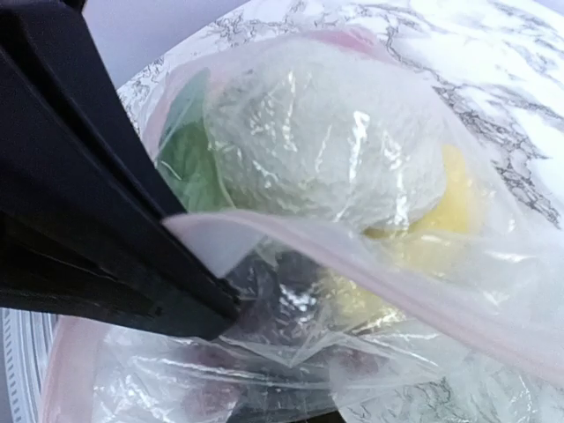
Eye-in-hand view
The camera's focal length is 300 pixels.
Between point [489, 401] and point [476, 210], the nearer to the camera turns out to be point [489, 401].
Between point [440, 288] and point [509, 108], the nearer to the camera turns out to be point [440, 288].
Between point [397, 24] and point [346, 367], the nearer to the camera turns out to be point [346, 367].
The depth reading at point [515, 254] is 137mm.
